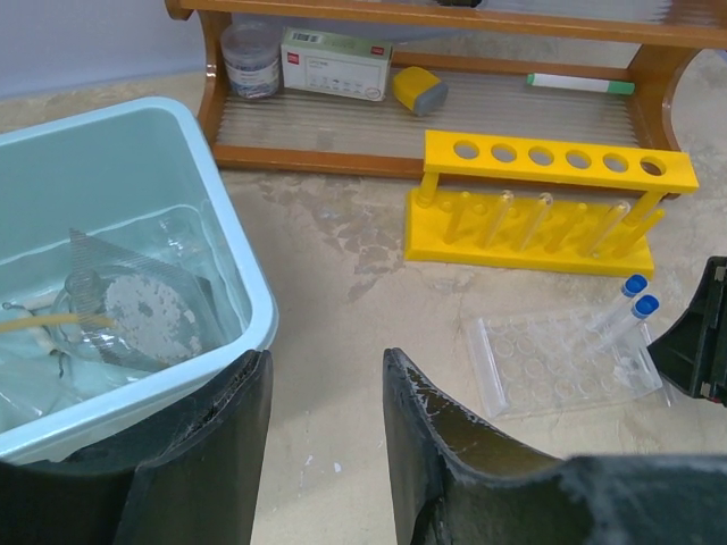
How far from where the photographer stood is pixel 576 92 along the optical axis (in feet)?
1.901

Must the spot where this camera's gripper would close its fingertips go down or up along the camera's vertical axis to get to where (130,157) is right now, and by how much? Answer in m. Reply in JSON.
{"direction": "up", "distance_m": 0.111}

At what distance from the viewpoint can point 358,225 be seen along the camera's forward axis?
47.6 centimetres

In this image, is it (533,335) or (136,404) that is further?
(533,335)

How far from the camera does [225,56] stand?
48.9 centimetres

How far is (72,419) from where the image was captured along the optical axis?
0.231 metres

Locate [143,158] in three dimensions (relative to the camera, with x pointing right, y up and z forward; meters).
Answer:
(-0.164, 0.085, 0.360)

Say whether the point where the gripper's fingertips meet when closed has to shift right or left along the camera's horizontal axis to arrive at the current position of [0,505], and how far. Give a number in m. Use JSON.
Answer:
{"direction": "left", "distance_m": 0.017}

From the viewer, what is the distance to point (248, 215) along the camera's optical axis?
0.473m

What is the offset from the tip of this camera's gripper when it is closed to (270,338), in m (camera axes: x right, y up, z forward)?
(-0.039, -0.011, 0.117)

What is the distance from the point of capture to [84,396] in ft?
1.215

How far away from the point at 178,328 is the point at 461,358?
0.756ft

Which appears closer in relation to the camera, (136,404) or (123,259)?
(136,404)

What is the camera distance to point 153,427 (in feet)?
0.275

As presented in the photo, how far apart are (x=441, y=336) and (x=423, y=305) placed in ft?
0.106

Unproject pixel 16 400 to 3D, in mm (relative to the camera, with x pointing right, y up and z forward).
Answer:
(-267, -98, 364)

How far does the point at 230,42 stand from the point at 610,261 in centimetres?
42.7

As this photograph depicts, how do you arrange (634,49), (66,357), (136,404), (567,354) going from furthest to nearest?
1. (634,49)
2. (567,354)
3. (66,357)
4. (136,404)

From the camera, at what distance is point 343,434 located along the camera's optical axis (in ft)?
1.238

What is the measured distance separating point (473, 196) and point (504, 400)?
18.6cm

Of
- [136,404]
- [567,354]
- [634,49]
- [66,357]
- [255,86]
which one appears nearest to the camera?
[136,404]

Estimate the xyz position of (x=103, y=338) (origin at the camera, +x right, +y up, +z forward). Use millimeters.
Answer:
(-174, -44, 321)

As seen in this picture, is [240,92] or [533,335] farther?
[240,92]

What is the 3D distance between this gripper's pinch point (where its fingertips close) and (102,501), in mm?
103

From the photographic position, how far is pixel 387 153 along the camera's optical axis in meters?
0.508

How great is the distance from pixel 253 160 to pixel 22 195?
7.91 inches

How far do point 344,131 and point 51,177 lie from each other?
0.919ft
